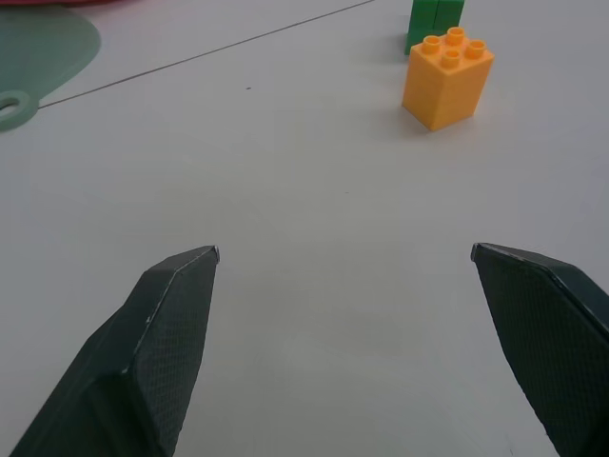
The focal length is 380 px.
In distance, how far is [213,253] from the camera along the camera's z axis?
9.6 cm

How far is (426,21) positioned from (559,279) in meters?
0.242

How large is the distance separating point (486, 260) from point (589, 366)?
38 millimetres

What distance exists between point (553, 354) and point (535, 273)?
0.016 meters

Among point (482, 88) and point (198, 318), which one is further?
point (482, 88)

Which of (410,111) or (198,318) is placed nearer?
(198,318)

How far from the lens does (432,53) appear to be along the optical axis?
205 mm

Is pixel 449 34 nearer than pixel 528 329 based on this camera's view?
No

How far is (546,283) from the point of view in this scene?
0.236 ft

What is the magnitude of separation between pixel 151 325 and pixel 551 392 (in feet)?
0.242

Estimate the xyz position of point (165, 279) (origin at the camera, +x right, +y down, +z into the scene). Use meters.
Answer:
(-0.026, 0.009, 0.071)

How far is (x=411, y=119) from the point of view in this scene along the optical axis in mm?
224

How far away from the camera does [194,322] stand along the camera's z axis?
8.0cm

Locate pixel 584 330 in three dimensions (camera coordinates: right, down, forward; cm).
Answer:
(4.7, 1.7, 6.2)

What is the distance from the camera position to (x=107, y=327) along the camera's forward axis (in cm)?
6.2

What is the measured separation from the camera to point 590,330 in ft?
0.200

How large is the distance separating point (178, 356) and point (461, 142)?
0.190 metres

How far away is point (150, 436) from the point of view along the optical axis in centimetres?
6.1

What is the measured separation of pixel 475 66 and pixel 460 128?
0.033 meters

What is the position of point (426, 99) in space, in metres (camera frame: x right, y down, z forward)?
(0.070, -0.075, 0.214)

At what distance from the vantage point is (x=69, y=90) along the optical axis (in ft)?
0.893
